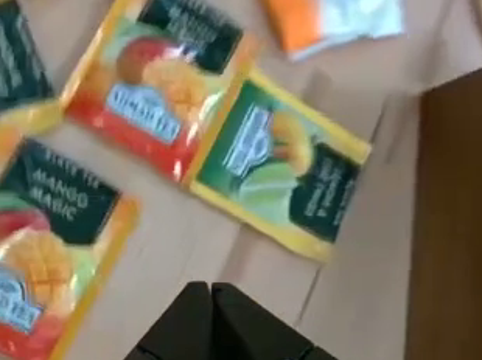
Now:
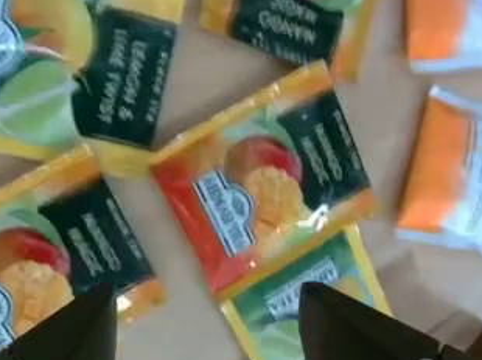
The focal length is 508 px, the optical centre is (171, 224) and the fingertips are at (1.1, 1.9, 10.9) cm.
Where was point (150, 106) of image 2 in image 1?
[32, 63]
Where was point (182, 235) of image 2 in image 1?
[122, 149]
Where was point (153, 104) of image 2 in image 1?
[34, 61]
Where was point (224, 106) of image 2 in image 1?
[93, 34]
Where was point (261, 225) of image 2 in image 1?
[179, 106]
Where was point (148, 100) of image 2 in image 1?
[28, 60]
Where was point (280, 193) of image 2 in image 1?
[176, 74]
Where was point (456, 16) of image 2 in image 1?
out of view
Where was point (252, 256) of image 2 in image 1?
[189, 135]
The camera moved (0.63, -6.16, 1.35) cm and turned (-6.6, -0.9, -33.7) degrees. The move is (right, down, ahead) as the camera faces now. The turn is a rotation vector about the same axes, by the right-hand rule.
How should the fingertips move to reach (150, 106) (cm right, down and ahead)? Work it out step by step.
Match in image 1: (32, 63)
Lens distortion: small
Corrected for the turn = (32, 63) rotated by (6.6, 0.9, 33.7) degrees = (168, -52)
Disparity in y = -52 − 106 = -158 px
Pixels from centre = -52 − 224 = -276 px
Depth = (focal length × move down − pixels from centre × move ahead) ÷ disparity = (508 × (-6.16) − (-276) × 1.35) ÷ (-158) = (-3129.28 − (-372.6)) ÷ (-158) = -2756.68 ÷ (-158) = 17.4 cm
Right of the camera = (x − centre x) × depth ÷ focal length = (150 − 171) × 17.4 ÷ 508 = -0.7 cm
Down from the camera = (y − centre y) × depth ÷ focal length = (106 − 224) × 17.4 ÷ 508 = -4.0 cm
From the fingertips = (right, down, depth) − fingertips = (-0.7, -4.0, 17.4) − (1.1, 1.9, 10.9) = (-1.8, -5.9, 6.5) cm
Between the fingers? no
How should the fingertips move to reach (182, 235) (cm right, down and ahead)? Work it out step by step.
Match in image 1: (122, 149)
Lens distortion: small
Corrected for the turn = (122, 149) rotated by (6.6, 0.9, 33.7) degrees = (197, 78)
Disparity in y = 78 − 235 = -157 px
Pixels from centre = 78 − 224 = -146 px
Depth = (focal length × move down − pixels from centre × move ahead) ÷ disparity = (508 × (-6.16) − (-146) × 1.35) ÷ (-157) = (-3129.28 − (-197.1)) ÷ (-157) = -2932.18 ÷ (-157) = 18.7 cm
Right of the camera = (x − centre x) × depth ÷ focal length = (182 − 171) × 18.7 ÷ 508 = 0.4 cm
Down from the camera = (y − centre y) × depth ÷ focal length = (235 − 224) × 18.7 ÷ 508 = 0.4 cm
From the fingertips = (right, down, depth) − fingertips = (0.4, 0.4, 18.7) − (1.1, 1.9, 10.9) = (-0.7, -1.5, 7.8) cm
Between the fingers? no
